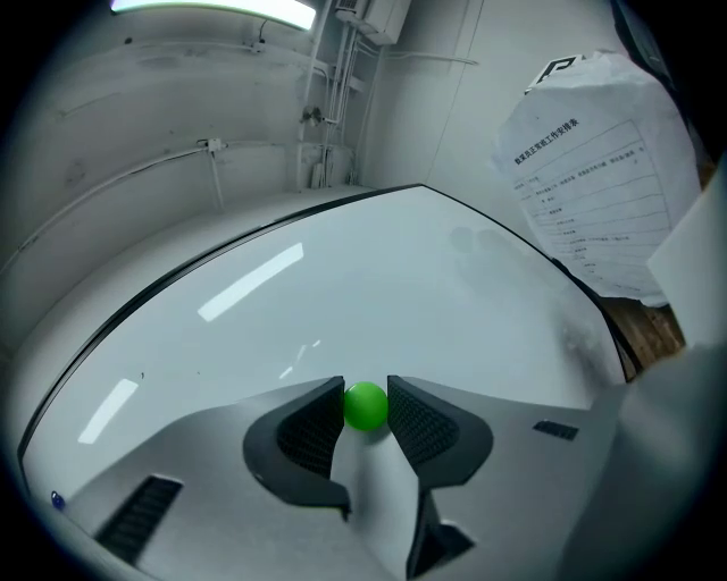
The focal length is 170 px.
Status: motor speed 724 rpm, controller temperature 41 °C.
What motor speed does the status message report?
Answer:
The reported motor speed is 724 rpm.
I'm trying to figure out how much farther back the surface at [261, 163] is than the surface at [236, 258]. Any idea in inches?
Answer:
45.8 inches
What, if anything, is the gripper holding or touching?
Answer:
A small, round green object
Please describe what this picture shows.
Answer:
A fisheye view shows a gripper with dark fingertips in front of a glossy white board, with printed paper to the right and pale walls with pipes behind.
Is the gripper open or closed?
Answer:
The gripper is nearly closed, with its fingertips on either side of an object.
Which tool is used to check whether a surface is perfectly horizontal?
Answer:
A spirit level
